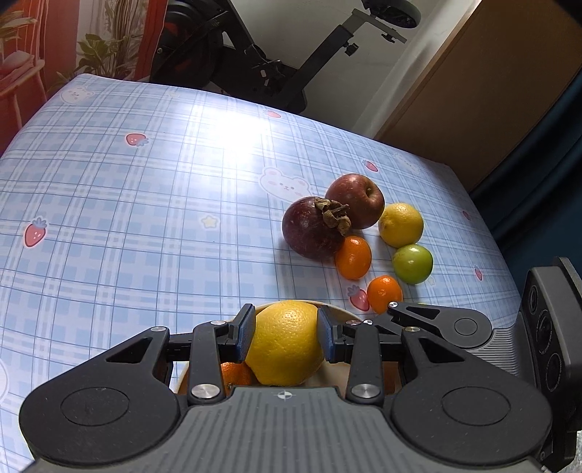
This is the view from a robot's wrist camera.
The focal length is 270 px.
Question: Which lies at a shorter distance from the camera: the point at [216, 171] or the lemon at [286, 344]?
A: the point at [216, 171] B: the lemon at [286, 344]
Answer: B

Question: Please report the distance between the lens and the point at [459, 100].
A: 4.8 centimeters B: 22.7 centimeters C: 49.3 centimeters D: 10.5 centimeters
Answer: C

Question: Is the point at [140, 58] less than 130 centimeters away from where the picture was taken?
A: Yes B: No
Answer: A

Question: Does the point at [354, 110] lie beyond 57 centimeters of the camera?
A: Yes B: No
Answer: A

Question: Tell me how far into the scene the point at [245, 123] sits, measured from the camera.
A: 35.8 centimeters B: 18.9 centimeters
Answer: A

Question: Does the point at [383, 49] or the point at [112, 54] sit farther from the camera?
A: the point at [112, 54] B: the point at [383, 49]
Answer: B

